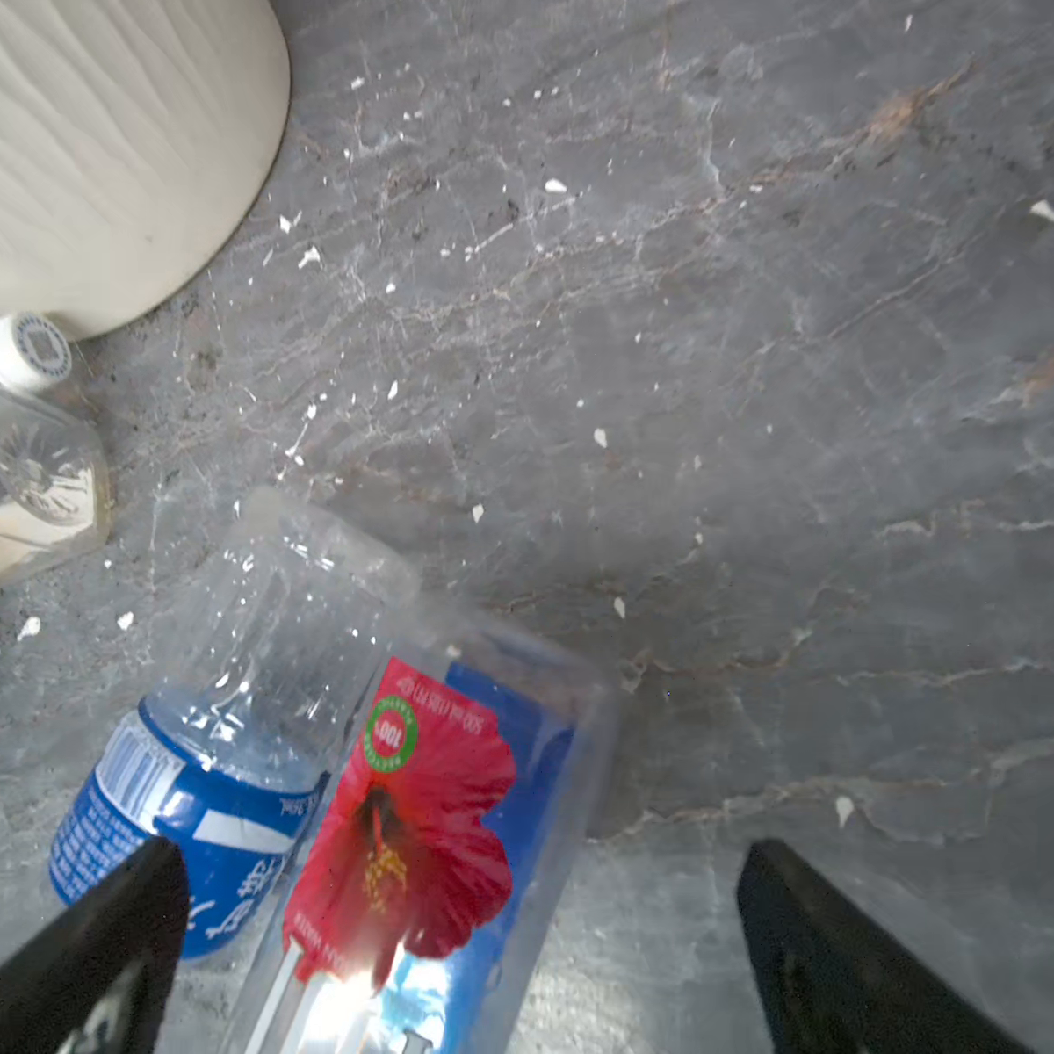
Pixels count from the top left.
Q: To grasp the red flower label at x=407, y=880, what opening width is needed?
A. 0.09 m
B. 0.04 m
A: B
Q: In the actual world, the red flower label at x=407, y=880 is how far from the white cap at x=20, y=342?
A. 0.67 m
B. 0.41 m
C. 0.25 m
A: C
Q: What's the depth of the white cap at x=20, y=342 in this frame?
A. 0.39 m
B. 0.10 m
C. 0.24 m
D. 0.16 m
A: C
